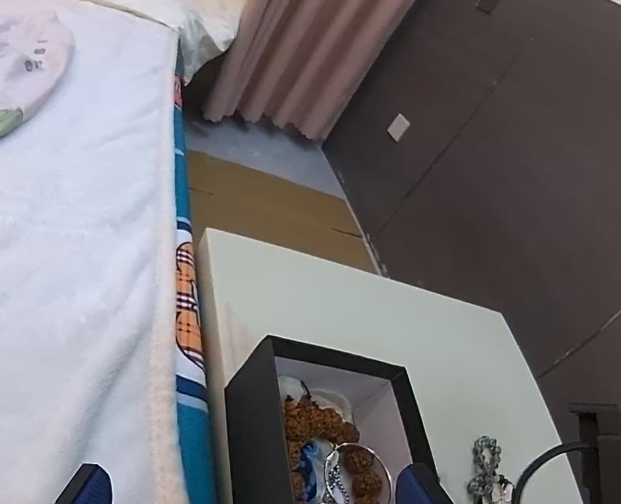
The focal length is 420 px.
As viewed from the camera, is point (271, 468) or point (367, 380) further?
point (367, 380)

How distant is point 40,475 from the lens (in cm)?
14.7

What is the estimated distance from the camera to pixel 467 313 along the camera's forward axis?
51.3 centimetres

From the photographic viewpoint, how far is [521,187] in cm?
101.2

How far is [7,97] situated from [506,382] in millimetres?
645

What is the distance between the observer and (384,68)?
167.7 centimetres

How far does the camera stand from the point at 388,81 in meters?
1.64

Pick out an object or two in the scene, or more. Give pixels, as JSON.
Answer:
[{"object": "silver bangle", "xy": [354, 480]}]

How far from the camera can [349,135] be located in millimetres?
1801

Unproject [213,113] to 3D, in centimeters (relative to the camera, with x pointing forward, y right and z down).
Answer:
(147.5, -33.4, -52.2)

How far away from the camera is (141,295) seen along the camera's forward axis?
0.863ft

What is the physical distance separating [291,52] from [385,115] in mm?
429

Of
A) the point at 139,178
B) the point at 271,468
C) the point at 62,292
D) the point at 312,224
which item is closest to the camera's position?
the point at 271,468

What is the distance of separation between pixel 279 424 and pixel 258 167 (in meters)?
1.41

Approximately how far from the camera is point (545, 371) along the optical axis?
81.8 cm

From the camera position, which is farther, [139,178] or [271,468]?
[139,178]

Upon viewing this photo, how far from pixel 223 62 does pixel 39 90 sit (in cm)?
109.1

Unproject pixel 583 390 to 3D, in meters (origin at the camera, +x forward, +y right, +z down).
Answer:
(0.722, 0.586, 0.244)
